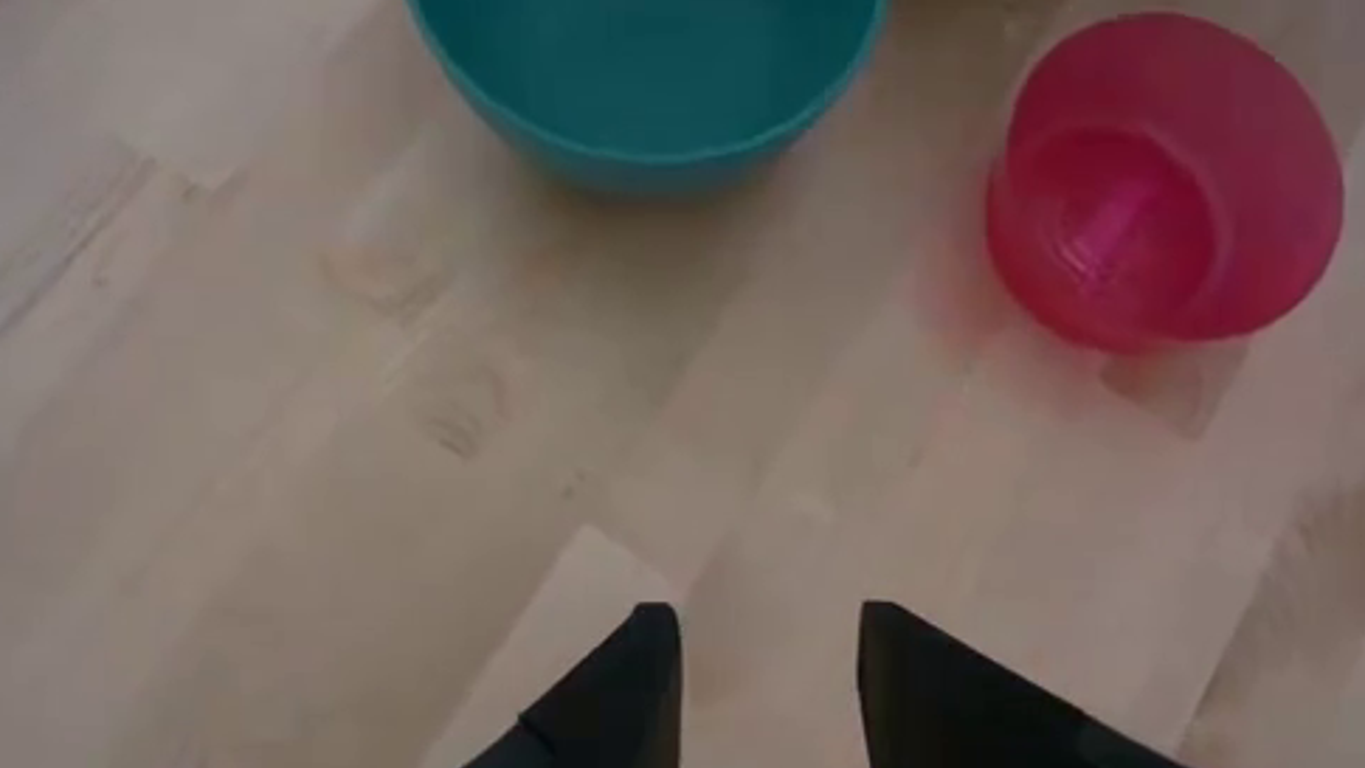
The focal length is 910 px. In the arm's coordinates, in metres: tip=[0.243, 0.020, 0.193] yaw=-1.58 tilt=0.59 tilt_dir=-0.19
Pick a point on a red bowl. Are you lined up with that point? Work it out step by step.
Red bowl: pixel (1169, 184)
Going straight down, the gripper lands at: (658, 679)
Gap right in the image ~ 0.195 m
Gap up in the image ~ 0.186 m
Image right, in the arm's axes = (cos(yaw), sin(yaw)) = (cos(-1.58), sin(-1.58)) = (-0.009, -1.000)
Image up, in the arm's axes = (-sin(yaw), cos(yaw)) = (1.000, -0.009)
Move = gap right * image right + gap up * image up = 0.195 * (-0.009, -1.000) + 0.186 * (1.000, -0.009) = (0.184, -0.197) m
Goal = tip + move = (0.243, 0.020) + (0.184, -0.197) = (0.427, -0.177) m
Distance to move = sqrt(0.184**2 + (-0.197)**2) = 0.270 m
Lined up (within 0.02 m)? 0.270 >= 0.02, so no
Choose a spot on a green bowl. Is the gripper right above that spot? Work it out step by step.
Green bowl: pixel (648, 74)
Going straight down, the gripper lands at: (658, 679)
Gap right in the image ~ -0.006 m
Gap up in the image ~ 0.216 m
Image right, in the arm's axes = (cos(yaw), sin(yaw)) = (cos(-1.58), sin(-1.58)) = (-0.009, -1.000)
Image up, in the arm's axes = (-sin(yaw), cos(yaw)) = (1.000, -0.009)
Move = gap right * image right + gap up * image up = -0.006 * (-0.009, -1.000) + 0.216 * (1.000, -0.009) = (0.216, 0.004) m
Goal = tip + move = (0.243, 0.020) + (0.216, 0.004) = (0.459, 0.024) m
Distance to move = sqrt(0.216**2 + 0.004**2) = 0.216 m
Lined up (within 0.02 m)? 0.216 >= 0.02, so no
